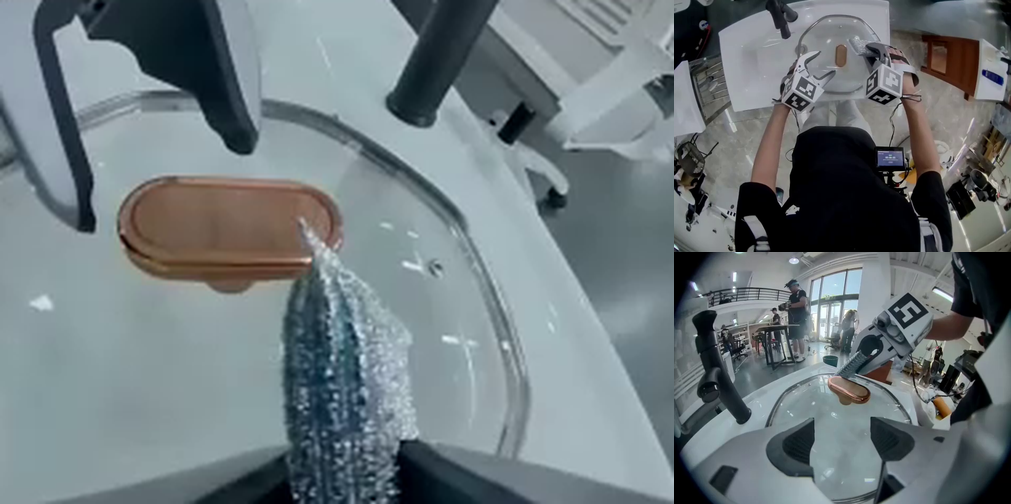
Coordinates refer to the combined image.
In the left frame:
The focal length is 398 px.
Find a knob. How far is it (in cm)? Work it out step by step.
Position in the image: (227, 230)
Edge pixels: (118, 234), (342, 234)
Size in pixels = 342 − 118 = 224 px
Real size ≈ 7.4 cm
Depth = focal length × real size ÷ size in pixels = 398 × 7.4 ÷ 224 = 13.1 cm
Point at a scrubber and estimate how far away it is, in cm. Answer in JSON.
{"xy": [342, 460], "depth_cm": 7.8}
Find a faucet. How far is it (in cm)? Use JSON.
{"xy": [465, 9], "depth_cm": 24.8}
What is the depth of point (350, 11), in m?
0.417
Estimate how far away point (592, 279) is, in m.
1.111
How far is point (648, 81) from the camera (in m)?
0.542
